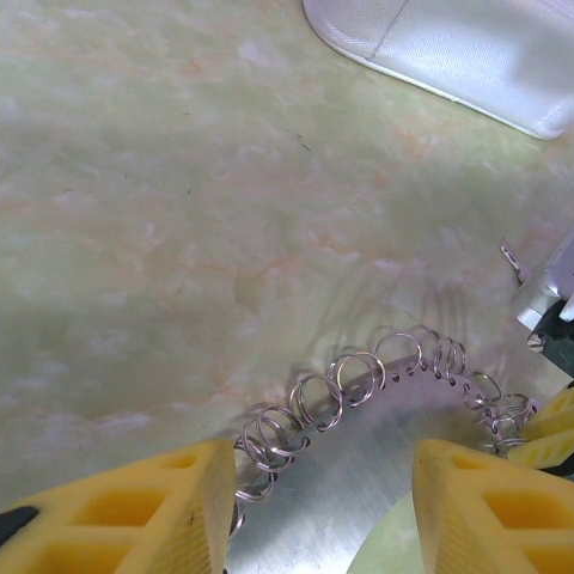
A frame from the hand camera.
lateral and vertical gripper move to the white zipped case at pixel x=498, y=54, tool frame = Right 0.115 m, up 0.056 m.
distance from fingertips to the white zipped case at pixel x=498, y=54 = 0.312 m.
